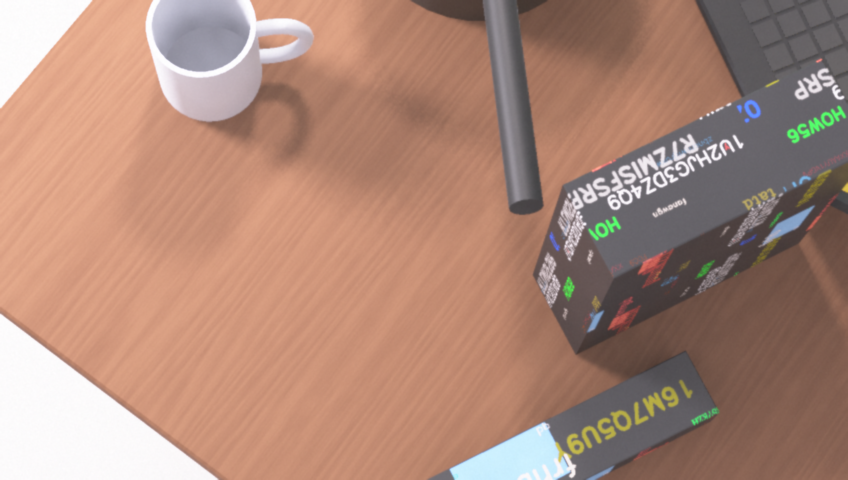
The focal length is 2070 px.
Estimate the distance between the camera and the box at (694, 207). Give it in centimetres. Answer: 118 centimeters
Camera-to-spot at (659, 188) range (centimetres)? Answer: 119 centimeters
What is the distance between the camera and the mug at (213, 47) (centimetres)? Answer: 142 centimeters
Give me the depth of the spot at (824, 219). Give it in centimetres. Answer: 141 centimeters
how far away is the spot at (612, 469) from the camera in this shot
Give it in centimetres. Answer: 135 centimeters
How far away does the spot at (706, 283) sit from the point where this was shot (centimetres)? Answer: 137 centimeters
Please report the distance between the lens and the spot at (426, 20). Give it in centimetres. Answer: 144 centimeters
